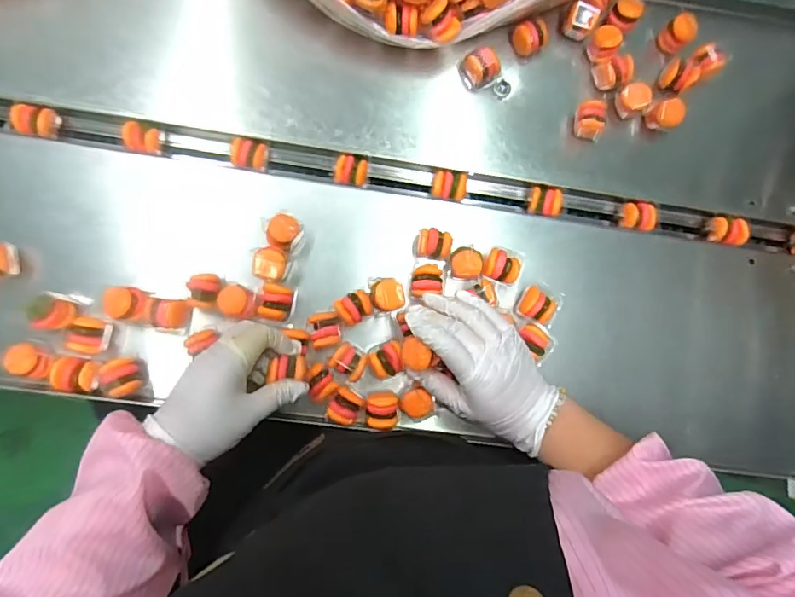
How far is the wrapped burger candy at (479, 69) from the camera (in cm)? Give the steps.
Edges: (460, 78), (499, 59)
True span ≈ 4.4 cm
Apparent span = sqrt((499 - 460)^2 + (78 - 59)^2) = 43 px
Focal length ≈ 500 px
Depth = focal length * true span / apparent span = 500 * 4.4 / 43 = 51.2 cm
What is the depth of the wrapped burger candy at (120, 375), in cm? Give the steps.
Edges: (97, 377), (144, 377)
True span ≈ 4.2 cm
Apparent span = 144 - 97 = 47 px
Depth = focal length * true span / apparent span = 500 * 4.2 / 47 = 44.7 cm
